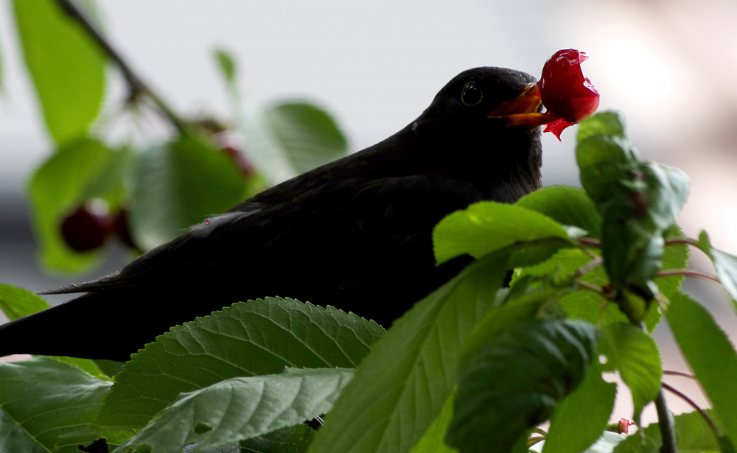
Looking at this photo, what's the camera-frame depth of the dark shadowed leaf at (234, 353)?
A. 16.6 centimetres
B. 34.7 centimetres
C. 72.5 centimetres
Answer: B.
